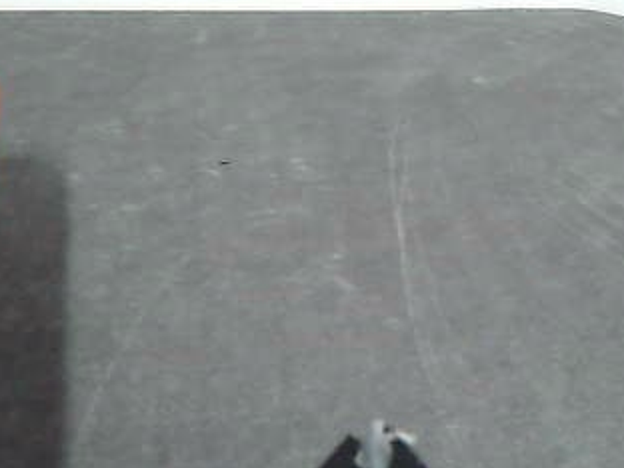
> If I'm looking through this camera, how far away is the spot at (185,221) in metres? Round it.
About 0.45 meters.
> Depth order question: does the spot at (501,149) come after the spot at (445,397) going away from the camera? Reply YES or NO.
YES.
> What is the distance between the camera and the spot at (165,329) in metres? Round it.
About 0.37 meters.
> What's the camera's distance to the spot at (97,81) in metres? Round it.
About 0.61 meters.
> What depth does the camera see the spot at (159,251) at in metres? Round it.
About 0.42 meters.
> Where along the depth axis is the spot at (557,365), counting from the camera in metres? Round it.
About 0.36 meters.
